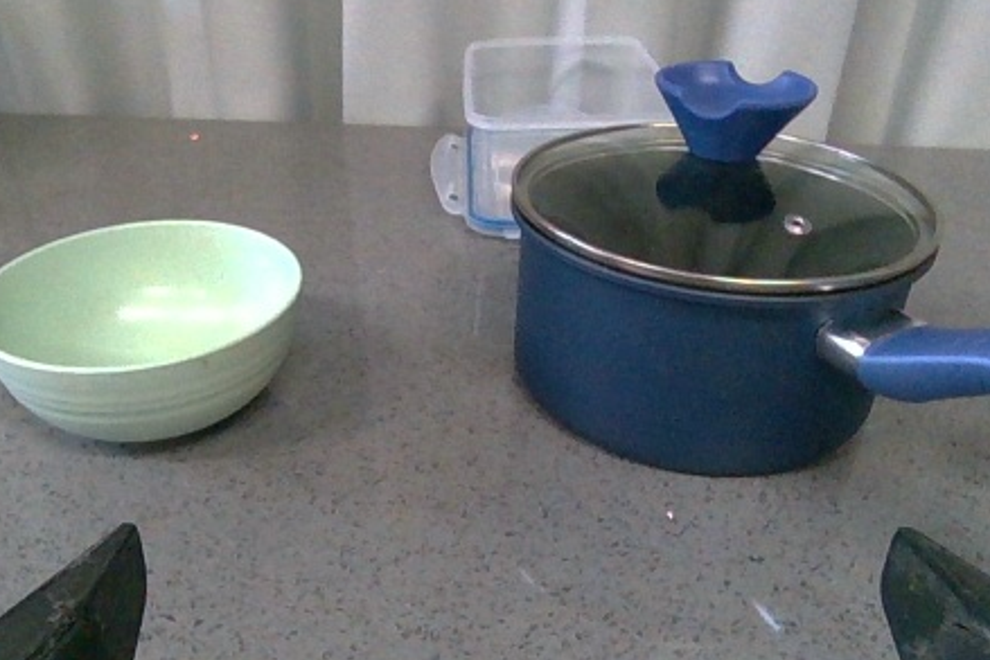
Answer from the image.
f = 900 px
Prompt: Determine if the end effector, advanced 53 cm along its pointing direction, would still be short of the blue knob.
Response: no

Prompt: The blue knob, left of the hand or right of it?
Response: right

Prompt: Say how far the tool tip is from the pot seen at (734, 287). [cm]
Response: around 22.7 cm

